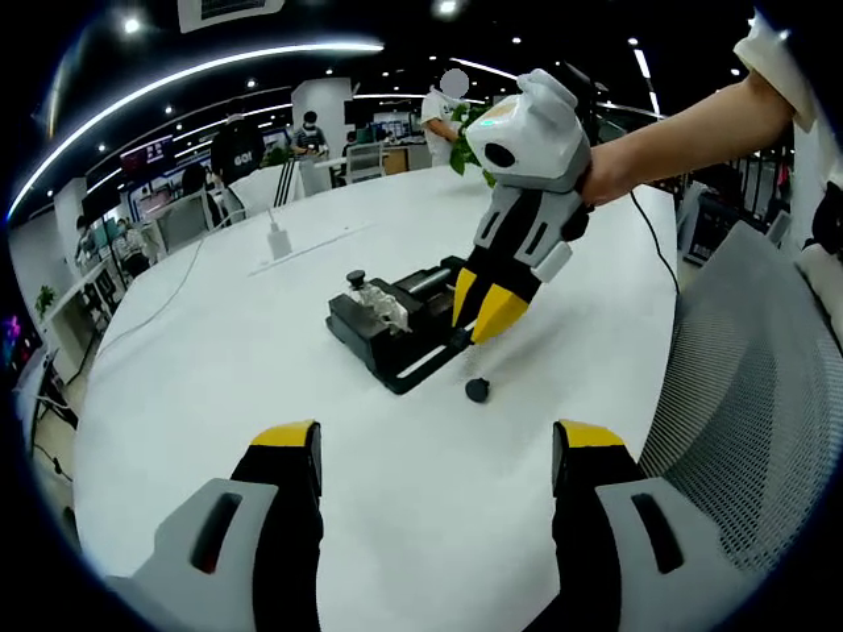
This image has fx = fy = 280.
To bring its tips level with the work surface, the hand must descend 0.067 meters.
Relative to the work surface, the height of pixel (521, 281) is 0.086 meters.
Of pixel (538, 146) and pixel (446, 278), pixel (446, 278) is lower.
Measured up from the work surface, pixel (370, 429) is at 0.000 meters.
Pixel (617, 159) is 0.176 meters above the work surface.
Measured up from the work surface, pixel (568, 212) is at 0.134 meters.
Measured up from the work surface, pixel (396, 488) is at 0.000 meters.
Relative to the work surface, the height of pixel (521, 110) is 0.201 meters.
